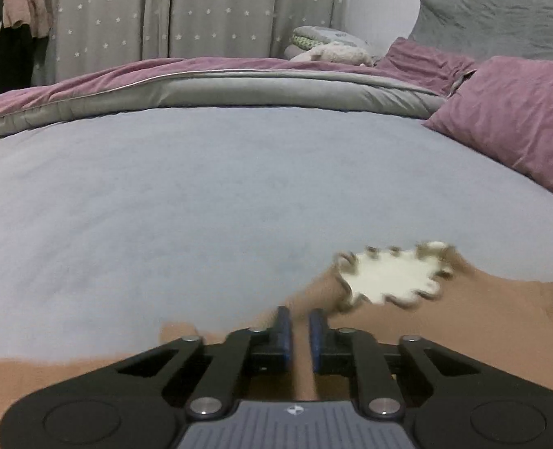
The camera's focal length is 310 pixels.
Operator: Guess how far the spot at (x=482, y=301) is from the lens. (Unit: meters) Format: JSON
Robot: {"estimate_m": 0.170}
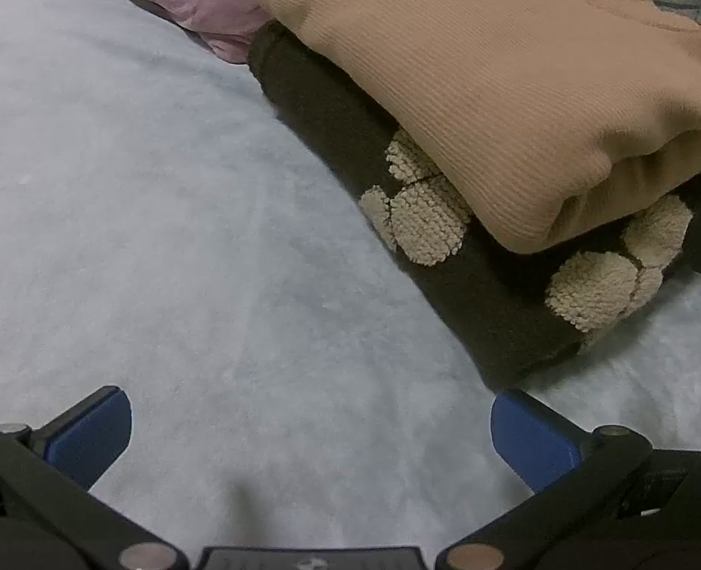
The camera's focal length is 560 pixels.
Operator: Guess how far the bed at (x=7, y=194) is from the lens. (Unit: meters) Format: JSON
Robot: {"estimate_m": 0.281}
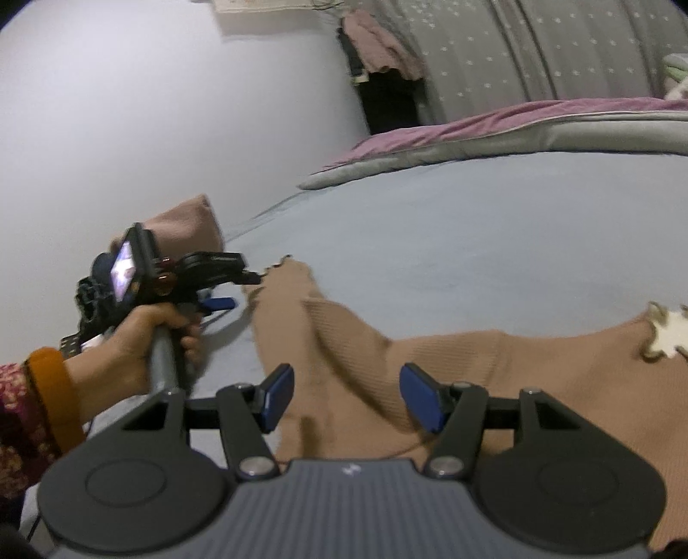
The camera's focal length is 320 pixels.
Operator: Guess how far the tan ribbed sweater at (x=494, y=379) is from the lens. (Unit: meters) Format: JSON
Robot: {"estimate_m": 0.158}
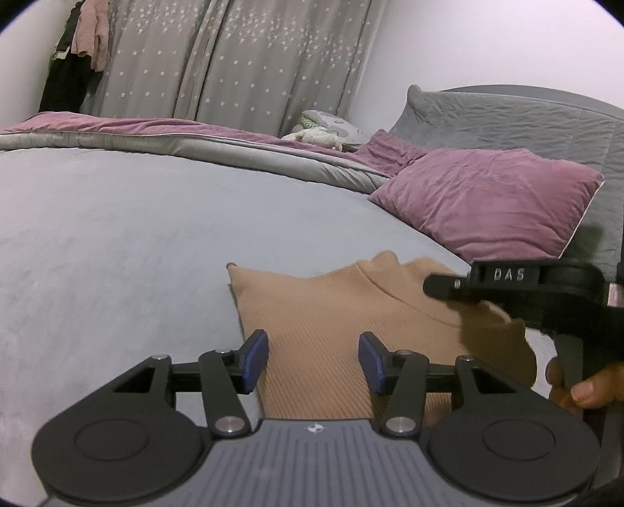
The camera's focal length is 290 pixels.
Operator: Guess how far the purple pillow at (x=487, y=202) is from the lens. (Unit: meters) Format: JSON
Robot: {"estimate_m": 0.552}
